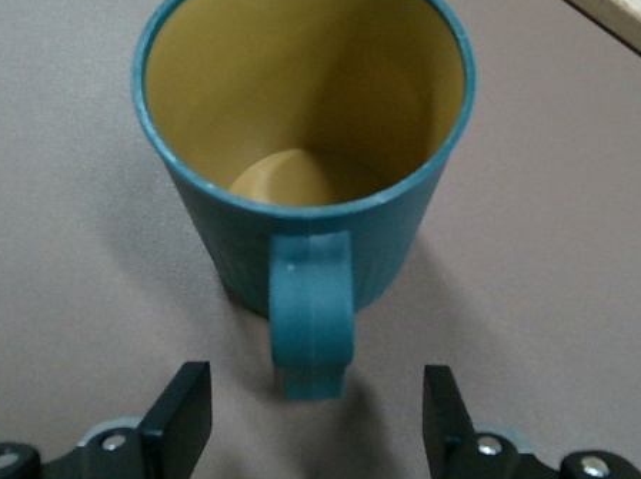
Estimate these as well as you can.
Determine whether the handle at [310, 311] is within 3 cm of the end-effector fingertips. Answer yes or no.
no
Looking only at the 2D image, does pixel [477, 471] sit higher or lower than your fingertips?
lower
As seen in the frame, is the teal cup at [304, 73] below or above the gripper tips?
above
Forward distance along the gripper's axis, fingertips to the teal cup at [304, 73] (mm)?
roughly 35 mm
